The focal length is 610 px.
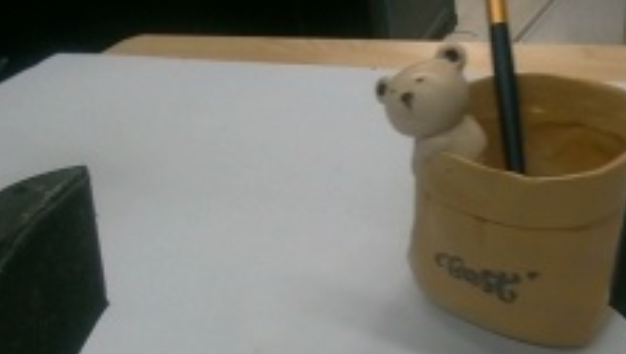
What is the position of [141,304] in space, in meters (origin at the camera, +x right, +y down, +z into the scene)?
(-0.082, 0.062, 0.291)

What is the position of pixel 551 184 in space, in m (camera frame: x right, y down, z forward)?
(0.070, 0.002, 0.179)

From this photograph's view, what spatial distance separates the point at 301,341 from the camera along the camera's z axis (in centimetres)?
24.9

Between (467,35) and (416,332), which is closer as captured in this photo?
(416,332)

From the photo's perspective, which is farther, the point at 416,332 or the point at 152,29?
the point at 152,29

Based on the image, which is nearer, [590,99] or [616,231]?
[616,231]

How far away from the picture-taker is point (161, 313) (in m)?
0.283

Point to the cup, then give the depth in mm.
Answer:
(526, 226), 190 mm

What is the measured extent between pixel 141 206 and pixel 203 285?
98 mm

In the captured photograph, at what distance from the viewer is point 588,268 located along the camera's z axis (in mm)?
196

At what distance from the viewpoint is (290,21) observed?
1537 mm

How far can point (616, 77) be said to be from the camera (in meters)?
0.417

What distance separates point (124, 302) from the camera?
29.5 cm

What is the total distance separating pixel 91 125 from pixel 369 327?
0.336 metres

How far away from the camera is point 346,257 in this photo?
0.288 meters

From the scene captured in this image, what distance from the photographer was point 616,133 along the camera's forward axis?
215 millimetres

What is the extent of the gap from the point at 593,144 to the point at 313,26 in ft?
4.628

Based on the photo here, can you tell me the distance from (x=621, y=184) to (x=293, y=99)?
29.6 centimetres
